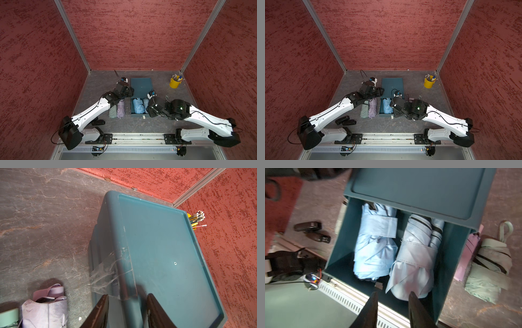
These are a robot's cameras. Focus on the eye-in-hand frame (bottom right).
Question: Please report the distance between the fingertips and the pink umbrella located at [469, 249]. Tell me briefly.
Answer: Roughly 28.6 cm.

